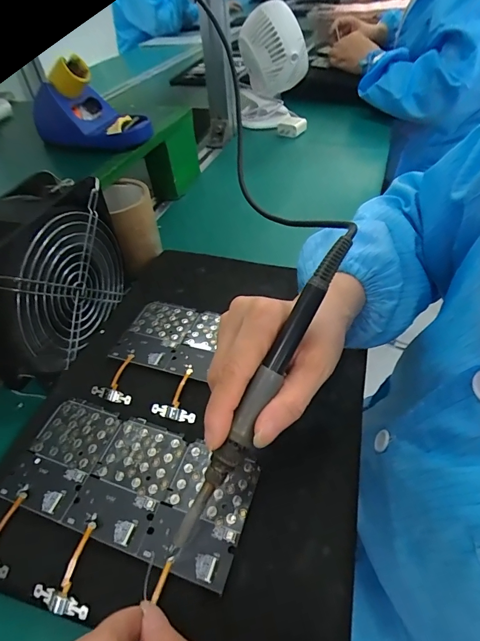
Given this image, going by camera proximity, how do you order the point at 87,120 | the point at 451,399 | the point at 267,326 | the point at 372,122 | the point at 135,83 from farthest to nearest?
the point at 135,83 > the point at 372,122 > the point at 87,120 > the point at 451,399 > the point at 267,326

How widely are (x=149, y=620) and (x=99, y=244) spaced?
28.7 centimetres

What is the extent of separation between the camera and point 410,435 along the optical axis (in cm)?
28.4

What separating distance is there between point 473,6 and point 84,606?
875 mm

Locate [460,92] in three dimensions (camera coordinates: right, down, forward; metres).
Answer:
(0.375, -0.386, 0.639)

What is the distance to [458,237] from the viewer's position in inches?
11.72

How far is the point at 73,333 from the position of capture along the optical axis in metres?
0.332

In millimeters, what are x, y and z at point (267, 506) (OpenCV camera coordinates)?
(18, 119, 243)

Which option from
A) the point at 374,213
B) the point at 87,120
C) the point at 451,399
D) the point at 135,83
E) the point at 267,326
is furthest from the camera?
the point at 135,83

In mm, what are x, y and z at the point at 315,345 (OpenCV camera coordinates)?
(46, 15, 228)

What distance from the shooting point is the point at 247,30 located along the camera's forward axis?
0.636 metres

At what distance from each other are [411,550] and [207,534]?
141 mm

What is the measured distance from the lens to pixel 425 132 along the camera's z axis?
0.817 metres

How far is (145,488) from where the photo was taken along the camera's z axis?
9.91 inches

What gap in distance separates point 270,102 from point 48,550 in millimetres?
813

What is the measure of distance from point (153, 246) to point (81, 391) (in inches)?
8.05

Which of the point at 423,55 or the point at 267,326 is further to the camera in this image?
the point at 423,55

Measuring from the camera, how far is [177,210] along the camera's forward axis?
0.576 m

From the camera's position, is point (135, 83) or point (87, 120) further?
point (135, 83)

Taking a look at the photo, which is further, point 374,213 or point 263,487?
point 374,213

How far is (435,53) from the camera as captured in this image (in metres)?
0.649

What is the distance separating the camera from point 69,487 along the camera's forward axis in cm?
25.5

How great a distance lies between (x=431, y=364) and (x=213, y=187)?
1.489 ft
